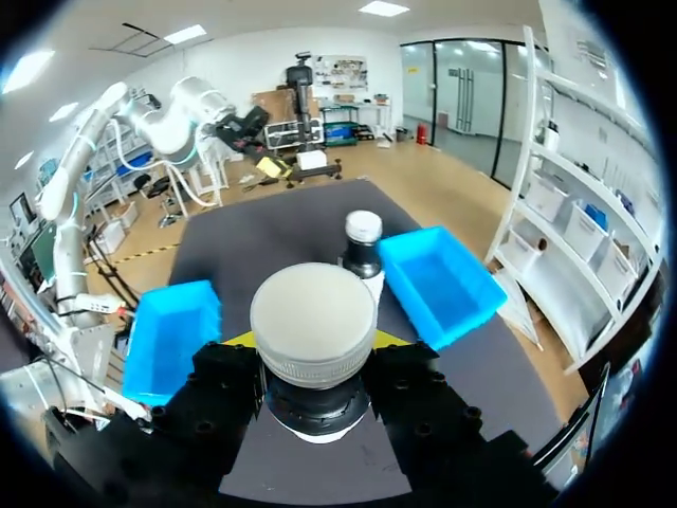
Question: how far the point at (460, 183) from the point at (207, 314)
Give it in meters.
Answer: approximately 3.15 m

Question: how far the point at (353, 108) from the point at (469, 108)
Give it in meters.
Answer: approximately 2.31 m

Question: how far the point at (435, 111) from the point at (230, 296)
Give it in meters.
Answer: approximately 5.05 m

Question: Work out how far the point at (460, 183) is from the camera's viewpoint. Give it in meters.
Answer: approximately 2.54 m

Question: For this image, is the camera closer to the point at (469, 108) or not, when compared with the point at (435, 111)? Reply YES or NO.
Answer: YES

